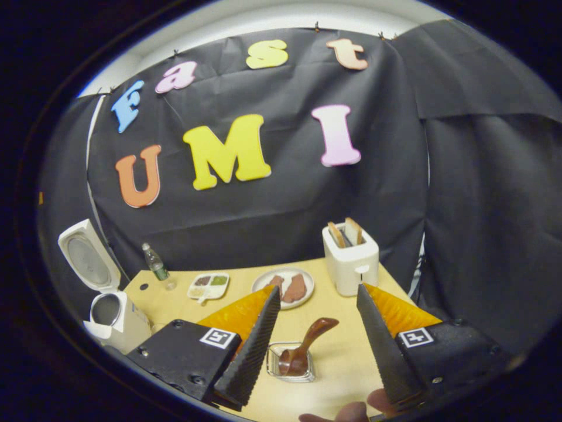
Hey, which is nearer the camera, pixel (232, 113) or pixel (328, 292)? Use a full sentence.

Looking at pixel (232, 113) and pixel (328, 292), what sits nearer the lens is pixel (328, 292).

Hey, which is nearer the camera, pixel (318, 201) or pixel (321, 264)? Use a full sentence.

Looking at pixel (318, 201) and pixel (321, 264), what sits nearer the lens is pixel (321, 264).

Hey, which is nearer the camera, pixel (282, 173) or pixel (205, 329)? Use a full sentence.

Looking at pixel (282, 173) and pixel (205, 329), what sits nearer the lens is pixel (205, 329).

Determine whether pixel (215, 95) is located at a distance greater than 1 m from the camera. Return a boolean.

false

